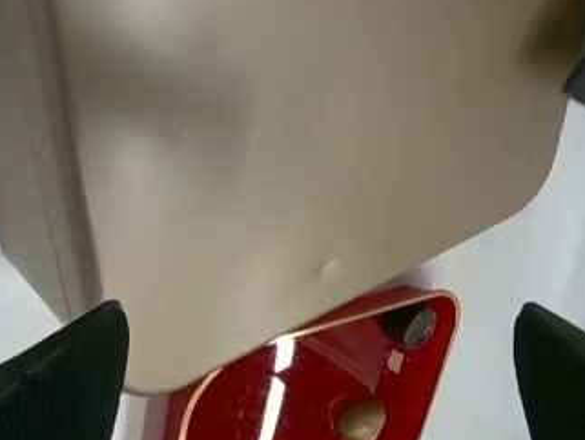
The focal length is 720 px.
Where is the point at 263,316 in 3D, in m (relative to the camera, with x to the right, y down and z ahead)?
(-0.008, 0.026, 0.195)

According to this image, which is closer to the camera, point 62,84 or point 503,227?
point 62,84

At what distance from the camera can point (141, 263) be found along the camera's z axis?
0.16 metres

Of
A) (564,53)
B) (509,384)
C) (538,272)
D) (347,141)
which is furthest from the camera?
(509,384)

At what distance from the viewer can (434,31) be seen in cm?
18.9

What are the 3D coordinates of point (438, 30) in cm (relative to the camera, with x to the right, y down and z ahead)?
(3.9, -5.1, 19.0)

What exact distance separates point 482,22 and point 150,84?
0.10 meters

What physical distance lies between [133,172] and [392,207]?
8.7cm

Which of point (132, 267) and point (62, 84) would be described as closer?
point (62, 84)

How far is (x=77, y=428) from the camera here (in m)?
0.11

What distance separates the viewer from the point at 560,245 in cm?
46.0

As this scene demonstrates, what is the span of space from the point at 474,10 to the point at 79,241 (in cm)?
12.2

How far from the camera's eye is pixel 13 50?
14.4cm

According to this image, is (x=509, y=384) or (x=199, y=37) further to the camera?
(x=509, y=384)

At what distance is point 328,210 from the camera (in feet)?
0.63

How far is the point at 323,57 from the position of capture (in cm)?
16.9

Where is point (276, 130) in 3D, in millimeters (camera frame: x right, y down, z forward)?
(-4, -21, 169)

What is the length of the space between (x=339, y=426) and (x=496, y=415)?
192mm

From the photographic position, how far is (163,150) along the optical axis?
152mm

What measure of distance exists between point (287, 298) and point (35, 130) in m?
0.08

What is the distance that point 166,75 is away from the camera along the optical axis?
14.5cm

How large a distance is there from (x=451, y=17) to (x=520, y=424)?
0.44m

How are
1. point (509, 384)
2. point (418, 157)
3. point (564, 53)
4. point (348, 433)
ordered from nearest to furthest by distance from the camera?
point (418, 157) → point (564, 53) → point (348, 433) → point (509, 384)
